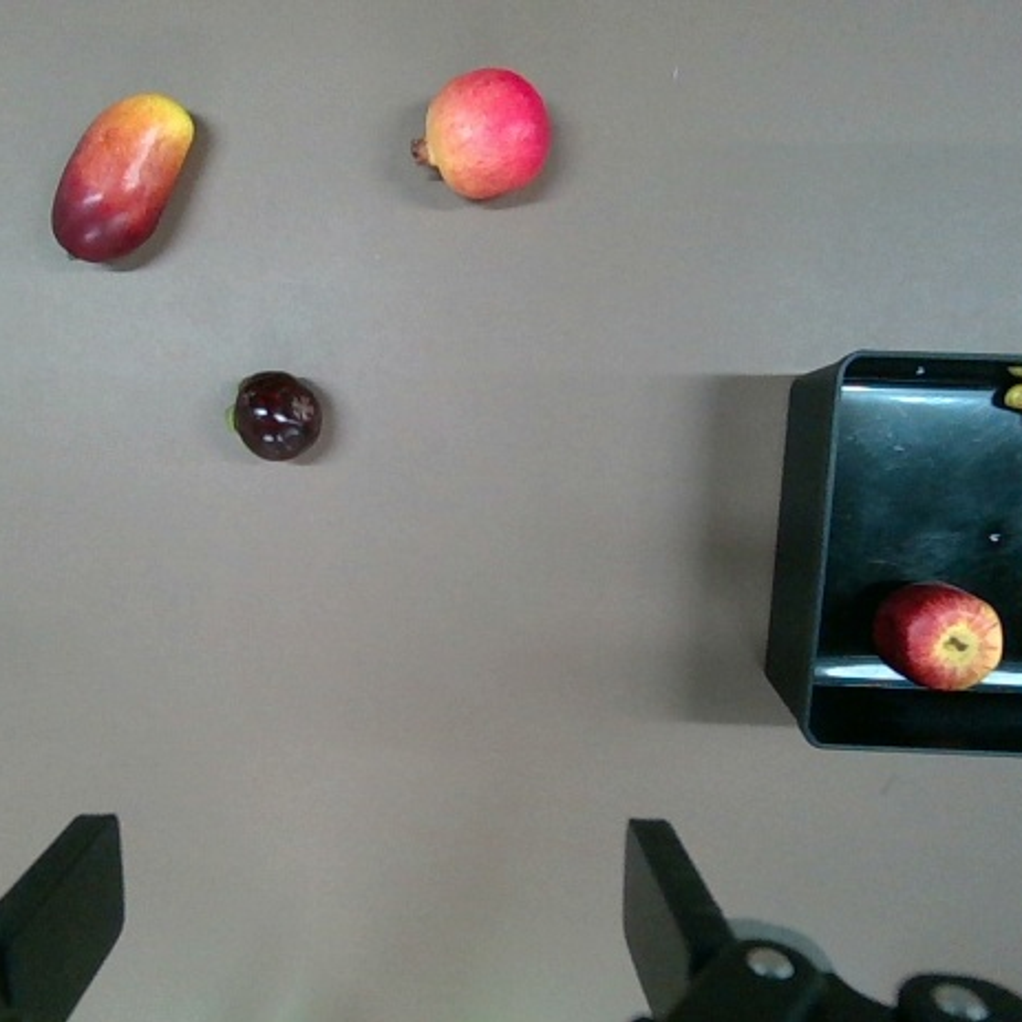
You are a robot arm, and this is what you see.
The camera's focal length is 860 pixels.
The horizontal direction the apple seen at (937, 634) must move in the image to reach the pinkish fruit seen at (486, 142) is left.
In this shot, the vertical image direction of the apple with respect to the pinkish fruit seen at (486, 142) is down.
